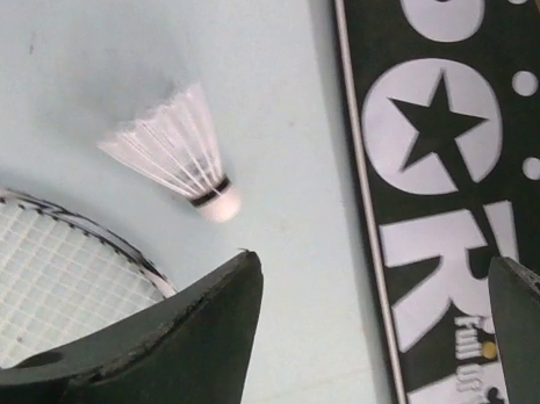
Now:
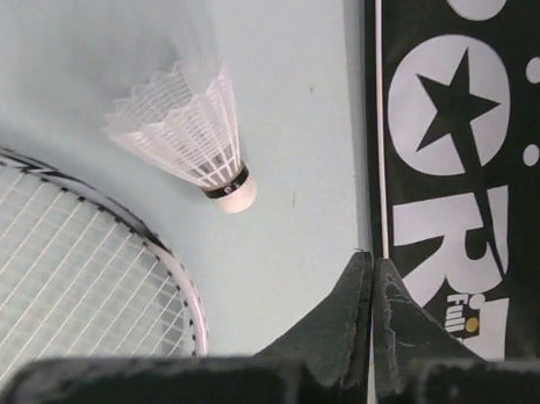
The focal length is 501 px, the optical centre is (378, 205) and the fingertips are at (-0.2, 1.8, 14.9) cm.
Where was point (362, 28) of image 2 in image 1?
[333, 64]
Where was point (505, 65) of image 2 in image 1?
[488, 81]
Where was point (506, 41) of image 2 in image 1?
[486, 58]
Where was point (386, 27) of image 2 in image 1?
[354, 59]
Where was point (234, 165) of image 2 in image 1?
[213, 175]
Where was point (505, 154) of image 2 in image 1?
[502, 169]
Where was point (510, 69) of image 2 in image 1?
[494, 84]
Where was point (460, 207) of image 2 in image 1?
[455, 225]
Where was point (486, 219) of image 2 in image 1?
[488, 237]
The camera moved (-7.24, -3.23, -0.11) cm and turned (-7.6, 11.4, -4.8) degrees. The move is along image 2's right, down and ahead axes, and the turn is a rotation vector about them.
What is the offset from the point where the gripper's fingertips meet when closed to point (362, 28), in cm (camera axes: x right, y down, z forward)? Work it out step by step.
Same point in image 1: (333, 64)
Lens distortion: small
Corrected for the turn = (333, 64) rotated by (7.6, -11.4, 4.8) degrees = (241, -26)
Disparity in x = 241 - 362 = -121 px
Pixels from centre = 241 - 378 = -137 px
Depth = (focal length · move right - pixels from centre · move ahead) / disparity = (501 · (-7.24) - (-137) · (-0.11)) / (-121) = (-3627.24 - 15.07) / (-121) = -3642.31 / (-121) = 30.1 cm
Right of the camera = (x - centre x) · depth / focal length = (362 - 378) · 30.1 / 501 = -1.0 cm
Down from the camera = (y - centre y) · depth / focal length = (28 - 205) · 30.1 / 501 = -10.6 cm
Offset = (right, down, depth) - fingertips = (-1.0, -10.6, 30.1) - (-0.2, 1.8, 14.9) = (-0.8, -12.4, 15.2) cm
Between the fingers? no
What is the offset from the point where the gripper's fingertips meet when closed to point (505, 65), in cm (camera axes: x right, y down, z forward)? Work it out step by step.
Same point in image 1: (488, 81)
Lens distortion: small
Corrected for the turn = (488, 81) rotated by (7.6, -11.4, 4.8) degrees = (402, 18)
Disparity in x = 402 - 505 = -103 px
Pixels from centre = 402 - 378 = 24 px
Depth = (focal length · move right - pixels from centre · move ahead) / disparity = (501 · (-7.24) - 24 · (-0.11)) / (-103) = (-3627.24 - (-2.64)) / (-103) = -3624.6 / (-103) = 35.2 cm
Right of the camera = (x - centre x) · depth / focal length = (505 - 378) · 35.2 / 501 = 8.9 cm
Down from the camera = (y - centre y) · depth / focal length = (65 - 205) · 35.2 / 501 = -9.8 cm
Offset = (right, down, depth) - fingertips = (8.9, -9.8, 35.2) - (-0.2, 1.8, 14.9) = (9.1, -11.6, 20.3) cm
Between the fingers? no
